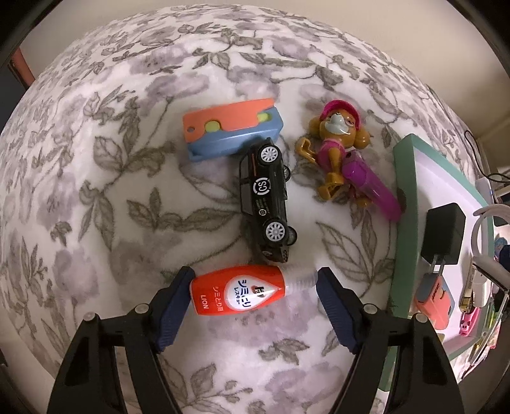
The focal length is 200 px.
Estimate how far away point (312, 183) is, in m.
0.138
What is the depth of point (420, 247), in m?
0.135
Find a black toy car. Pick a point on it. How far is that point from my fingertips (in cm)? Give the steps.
Where the fingertips would meet: at (253, 269), depth ≈ 13.1 cm
Black toy car: at (264, 174), depth ≈ 10.4 cm
Forward = object depth - fingertip depth = 10.4 - 13.1 = -2.7 cm
Right of the fingertips ≈ 0.6 cm
Down from the fingertips ≈ -5.9 cm
Distance = √(forward² + right² + down²) = √((-2.7)² + 0.6² + (-5.9)²) = 6.5 cm
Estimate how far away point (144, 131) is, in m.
0.133
